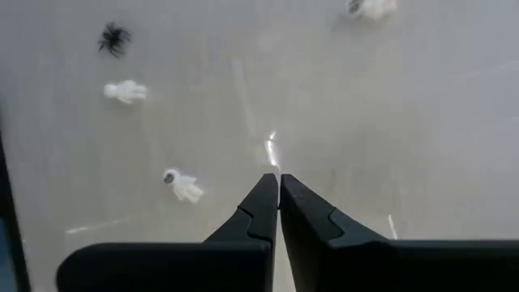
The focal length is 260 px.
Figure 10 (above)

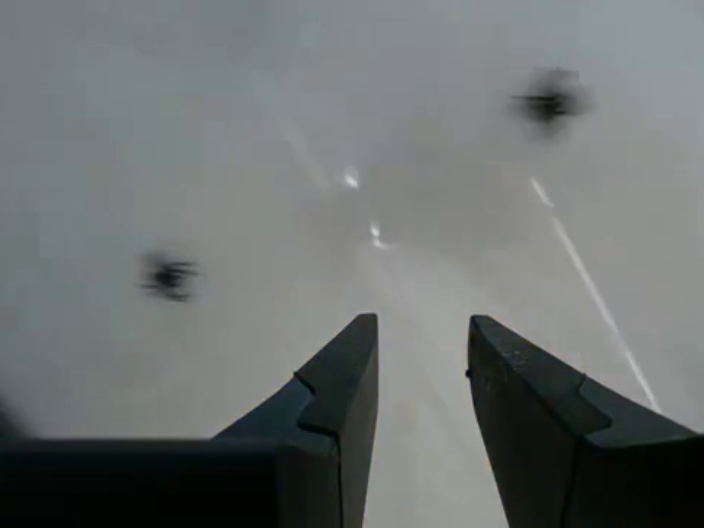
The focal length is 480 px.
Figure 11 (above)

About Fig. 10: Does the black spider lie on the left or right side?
Left
